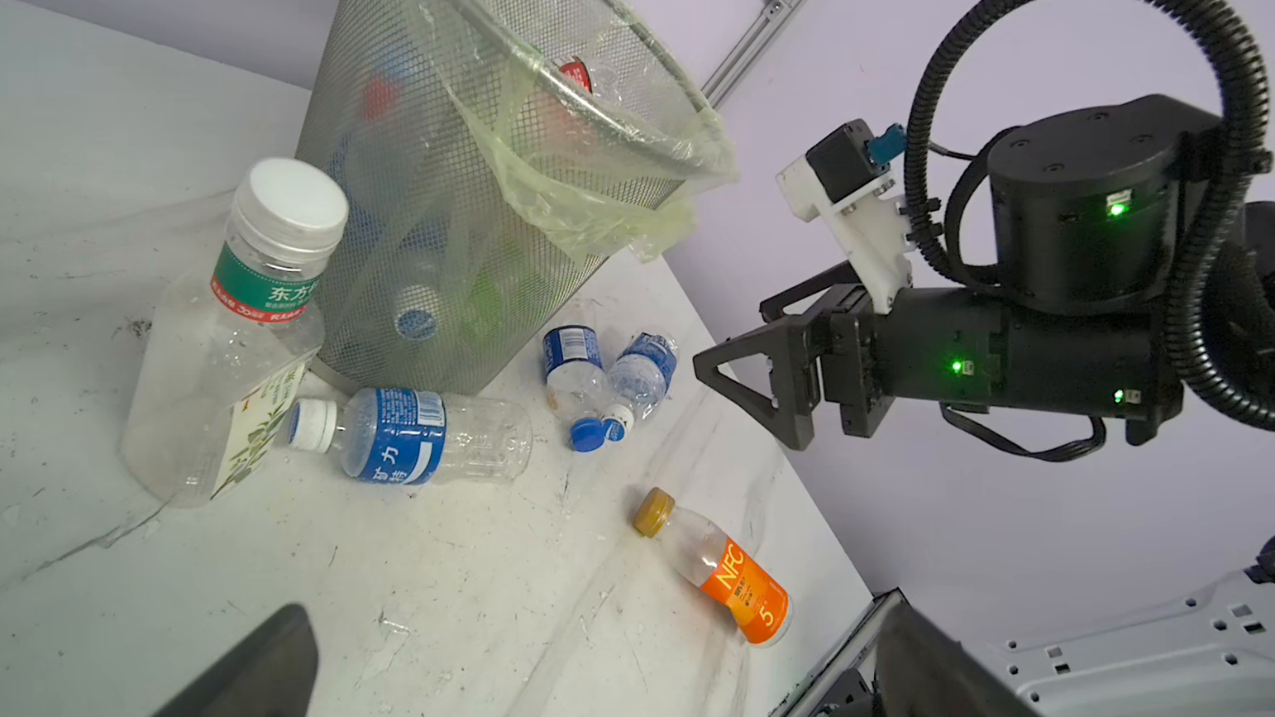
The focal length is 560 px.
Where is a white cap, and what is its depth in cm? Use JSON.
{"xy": [288, 210], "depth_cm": 22.1}
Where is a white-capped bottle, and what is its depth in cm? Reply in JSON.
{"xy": [238, 327], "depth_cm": 24.5}
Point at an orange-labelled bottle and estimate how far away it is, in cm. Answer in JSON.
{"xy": [701, 551], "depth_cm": 49.8}
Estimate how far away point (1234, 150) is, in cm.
19.3
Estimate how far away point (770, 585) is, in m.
0.506
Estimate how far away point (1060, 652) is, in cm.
38.9
